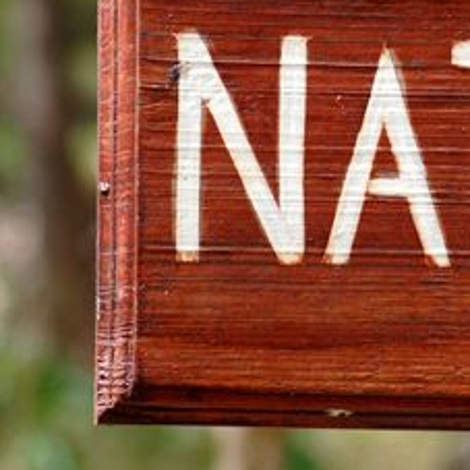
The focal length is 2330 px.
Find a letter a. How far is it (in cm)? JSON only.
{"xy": [386, 187], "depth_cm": 74.8}
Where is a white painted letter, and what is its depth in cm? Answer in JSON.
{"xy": [239, 148], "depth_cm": 74.6}
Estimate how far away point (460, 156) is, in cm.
74.9
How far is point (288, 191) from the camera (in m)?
0.746
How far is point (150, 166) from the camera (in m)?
0.745
